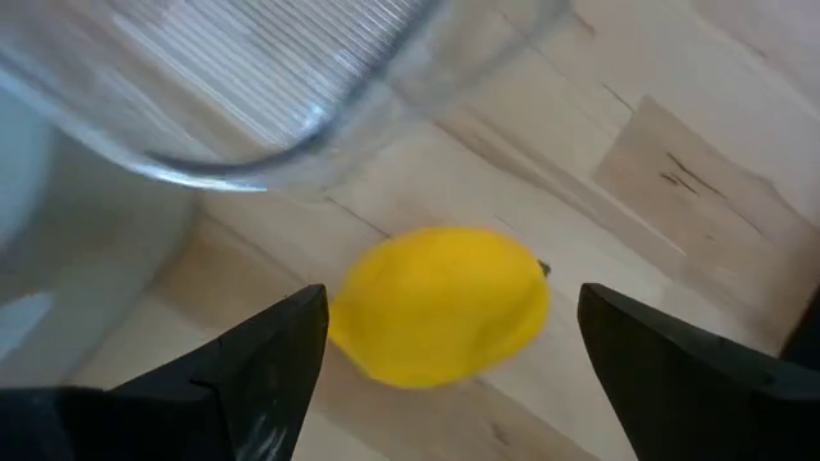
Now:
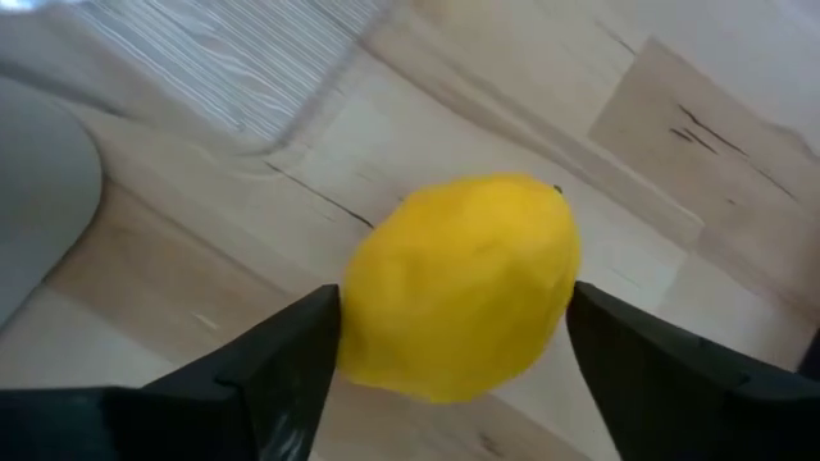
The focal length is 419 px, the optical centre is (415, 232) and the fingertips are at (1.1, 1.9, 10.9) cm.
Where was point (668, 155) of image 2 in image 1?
[657, 195]
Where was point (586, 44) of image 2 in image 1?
[591, 101]
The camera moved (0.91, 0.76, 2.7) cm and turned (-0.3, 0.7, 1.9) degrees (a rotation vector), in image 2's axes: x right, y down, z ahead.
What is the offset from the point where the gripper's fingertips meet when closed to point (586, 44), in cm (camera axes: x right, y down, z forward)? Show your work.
In image 1: (591, 101)
Lens distortion: small
Corrected for the turn = (591, 101) rotated by (0.3, -0.7, -1.9) degrees = (581, 94)
Shift in y = 94 − 44 = 50 px
Pixels from centre = 94 − 232 = -138 px
Depth = (focal length × move down − pixels from centre × move ahead) ÷ shift = (419 × 0.76 − (-138) × 2.7) ÷ 50 = (318.44 − (-372.6)) ÷ 50 = 691.04 ÷ 50 = 13.8 cm
Right of the camera = (x − centre x) × depth ÷ focal length = (586 − 415) × 13.8 ÷ 419 = 5.6 cm
Down from the camera = (y − centre y) × depth ÷ focal length = (44 − 232) × 13.8 ÷ 419 = -6.2 cm
From the fingertips = (right, down, depth) − fingertips = (5.6, -6.2, 13.8) − (1.1, 1.9, 10.9) = (4.5, -8.1, 2.9) cm
Between the fingers? no
